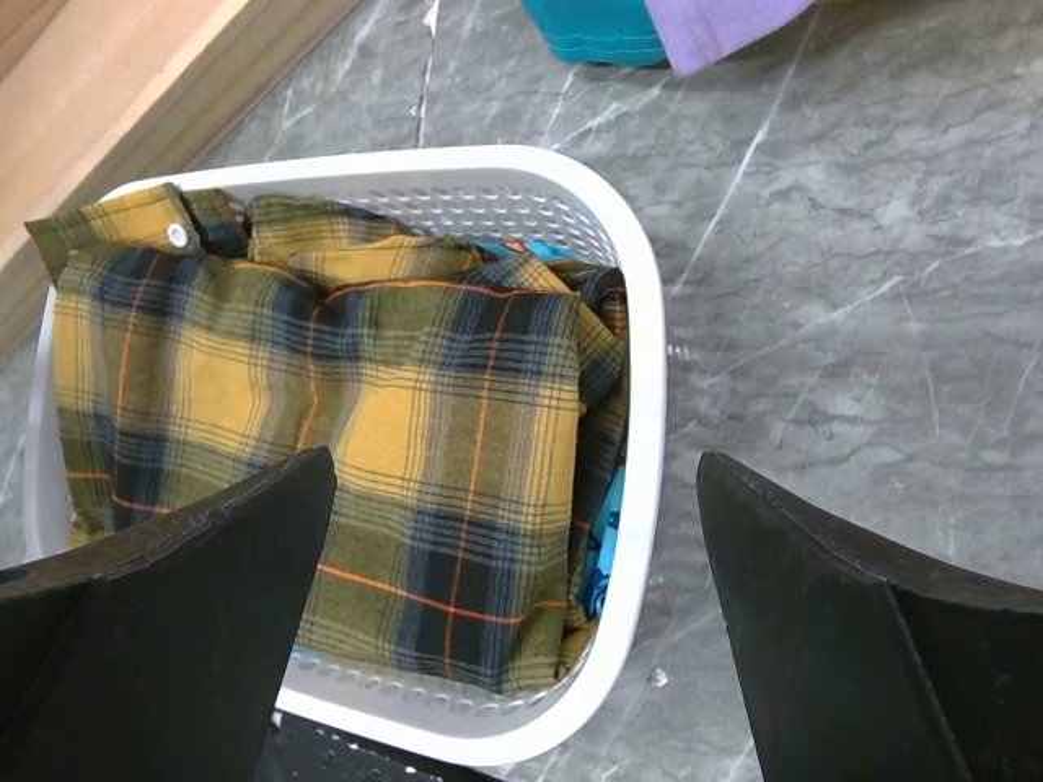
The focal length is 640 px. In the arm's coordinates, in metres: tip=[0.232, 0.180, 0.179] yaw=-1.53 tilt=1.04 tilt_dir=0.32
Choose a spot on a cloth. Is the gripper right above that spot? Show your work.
Cloth: pixel (204, 365)
Spot straight below the gripper: (621, 462)
Error right in the picture ≈ -0.210 m
Error up in the picture ≈ 0.046 m
Picture right, in the arm's axes = (cos(yaw), sin(yaw)) = (cos(-1.53), sin(-1.53)) = (0.041, -0.999)
Picture up, in the arm's axes = (-sin(yaw), cos(yaw)) = (0.999, 0.041)
Move = error right * picture right + error up * picture up = -0.210 * (0.041, -0.999) + 0.046 * (0.999, 0.041) = (0.037, 0.212) m
New position = tip + move = (0.232, 0.180) + (0.037, 0.212) = (0.269, 0.392) m
Distance to move = sqrt(0.037^2 + 0.212^2) = 0.215 m
Lined up (within 0.02 m)? 0.215 >= 0.02, so no
